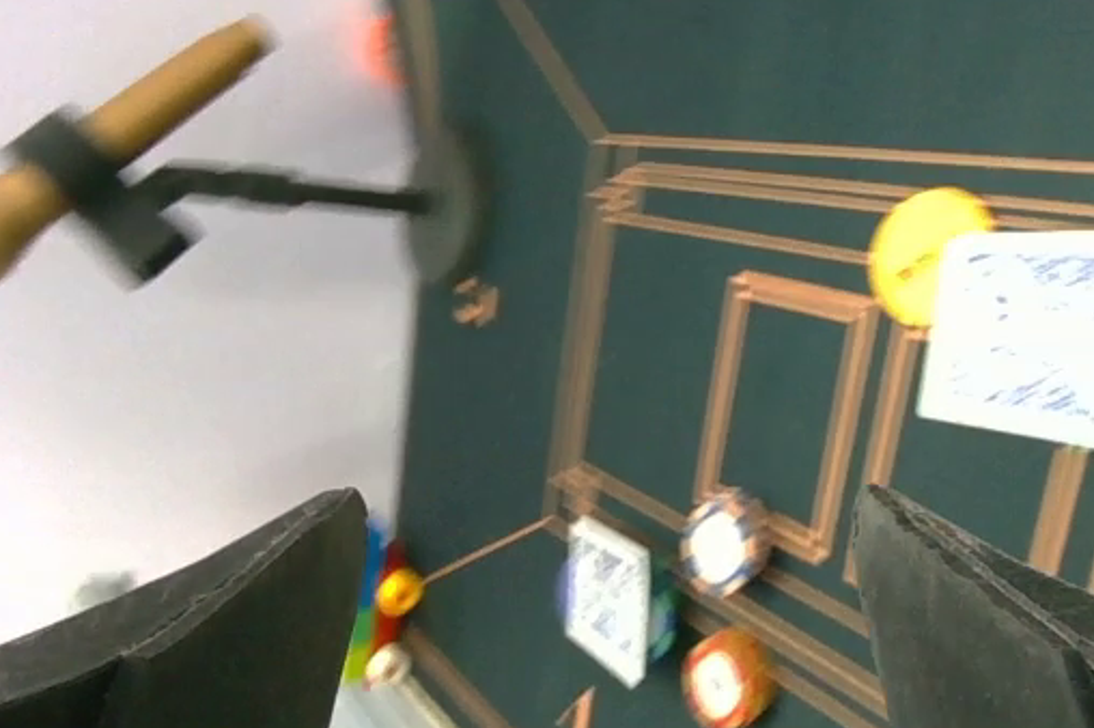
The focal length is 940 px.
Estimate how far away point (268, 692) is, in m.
0.107
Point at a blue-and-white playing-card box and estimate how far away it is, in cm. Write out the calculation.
Position in the image: (1067, 358)
Edge pixels: (1054, 442), (1087, 232)
Size in pixels = √((1087 − 1054)² + (442 − 232)²) = 213 px
Actual size ≈ 6.6 cm
Depth = focal length × actual size ÷ size in pixels = 940 × 6.6 ÷ 213 = 29.1 cm
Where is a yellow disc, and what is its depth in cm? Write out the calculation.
Position in the image: (940, 214)
Edge pixels: (884, 306), (959, 191)
Size in pixels = √((959 − 884)² + (306 − 191)²) = 137 px
Actual size ≈ 4.9 cm
Depth = focal length × actual size ÷ size in pixels = 940 × 4.9 ÷ 137 = 33.6 cm
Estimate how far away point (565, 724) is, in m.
0.536
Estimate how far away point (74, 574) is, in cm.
66.9
